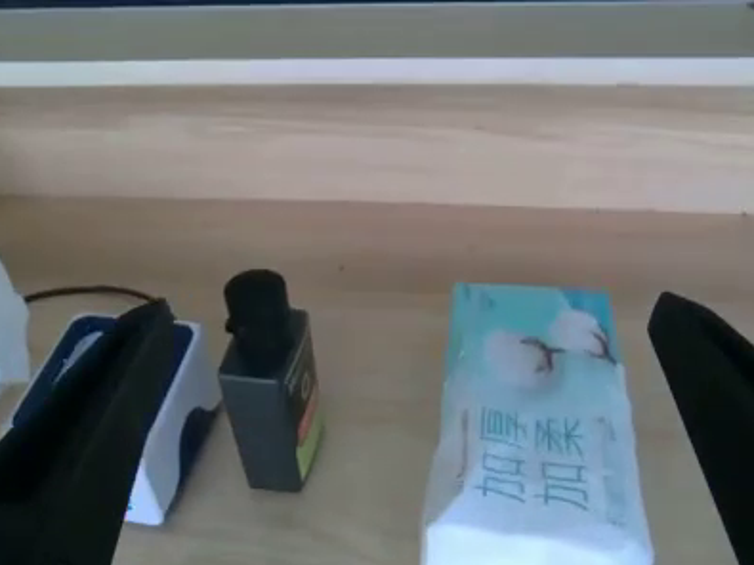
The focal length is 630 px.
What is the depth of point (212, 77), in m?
0.460
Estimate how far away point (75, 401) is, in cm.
8.9
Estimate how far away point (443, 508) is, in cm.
31.5
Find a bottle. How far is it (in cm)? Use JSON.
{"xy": [270, 413], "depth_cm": 33.8}
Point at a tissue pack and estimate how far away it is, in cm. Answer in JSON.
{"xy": [543, 459], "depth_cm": 33.2}
